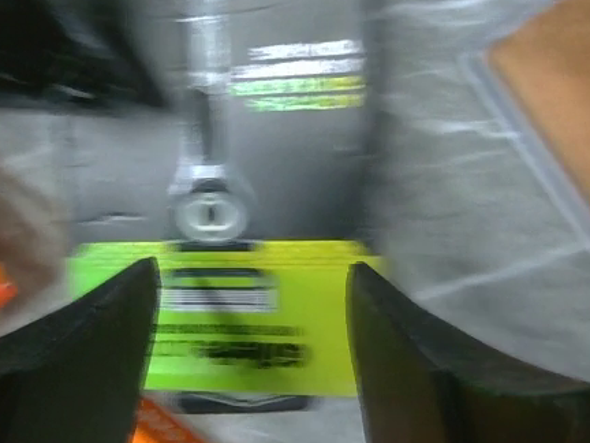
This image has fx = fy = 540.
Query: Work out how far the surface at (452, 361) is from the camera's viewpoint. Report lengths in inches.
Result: Looks like 3.2in.
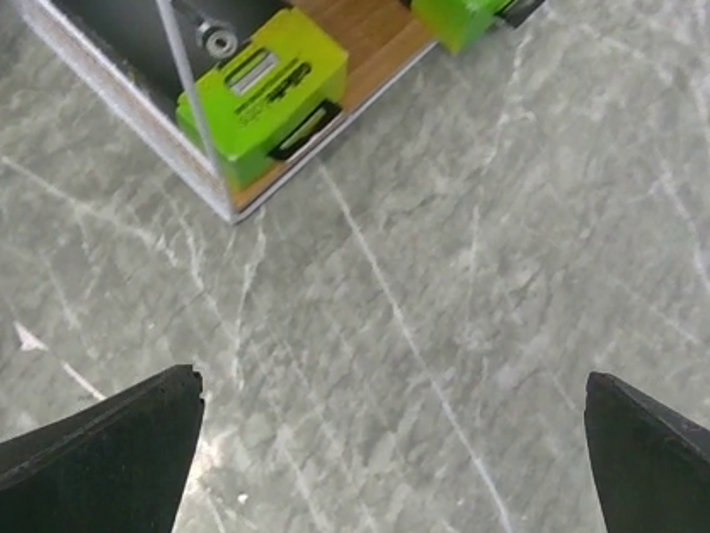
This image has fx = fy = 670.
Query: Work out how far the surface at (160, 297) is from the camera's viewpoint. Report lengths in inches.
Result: Looks like 17.1in.
